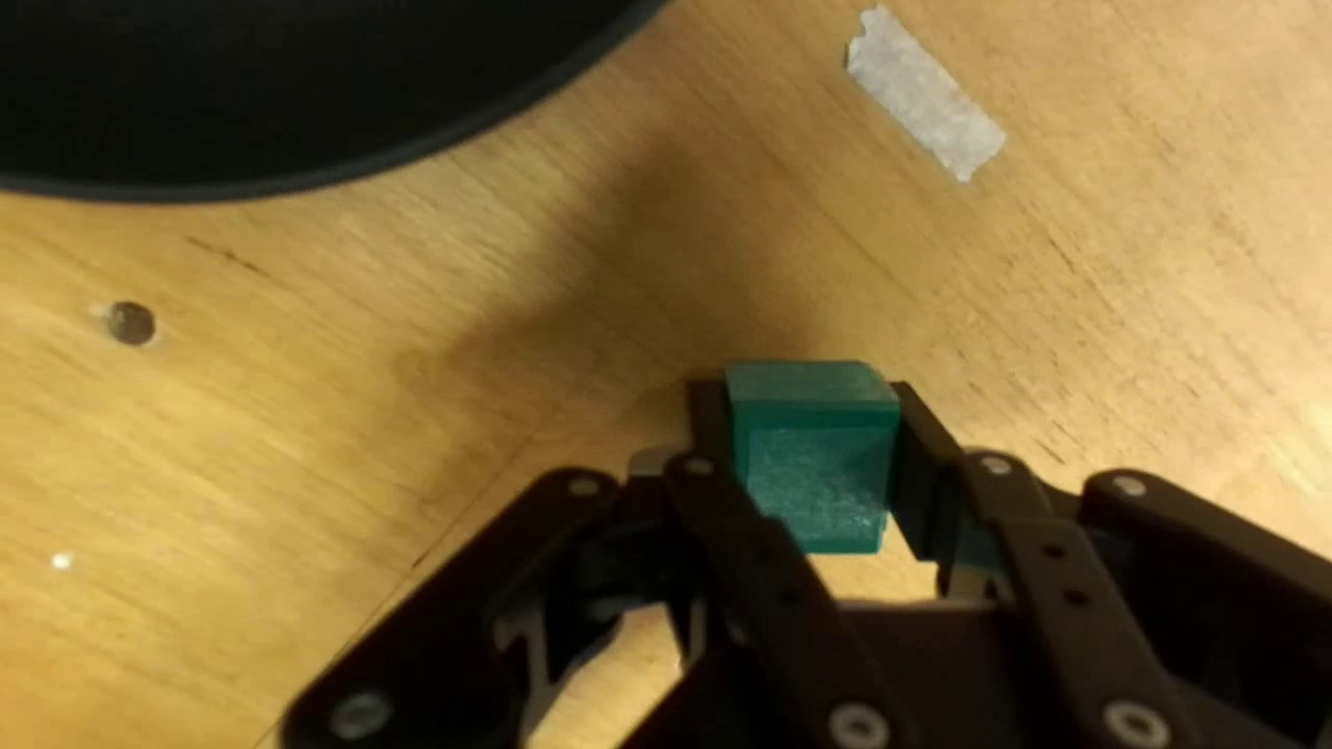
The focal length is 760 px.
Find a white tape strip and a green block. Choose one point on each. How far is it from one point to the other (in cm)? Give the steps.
White tape strip: at (924, 94), depth ≈ 16.0 cm
Green block: at (815, 484), depth ≈ 14.9 cm
Gap in the image plane ≈ 8.4 cm
Depth gap = 16.0 − 14.9 = 1.1 cm
Distance = √(gap in the image plane² + depth gap²) = √(8.4² + 1.1²) = 8.5 cm
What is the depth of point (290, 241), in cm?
15.7
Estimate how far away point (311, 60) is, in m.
0.128
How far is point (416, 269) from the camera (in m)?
0.162
